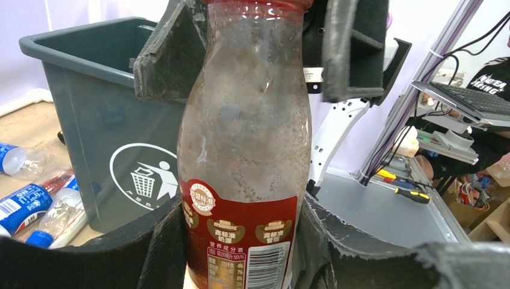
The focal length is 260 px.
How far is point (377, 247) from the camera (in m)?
0.06
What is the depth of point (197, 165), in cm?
9.4
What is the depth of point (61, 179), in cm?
51.6
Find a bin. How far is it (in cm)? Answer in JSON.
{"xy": [119, 129], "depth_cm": 32.2}
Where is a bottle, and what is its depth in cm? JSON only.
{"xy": [245, 141], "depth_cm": 8.8}
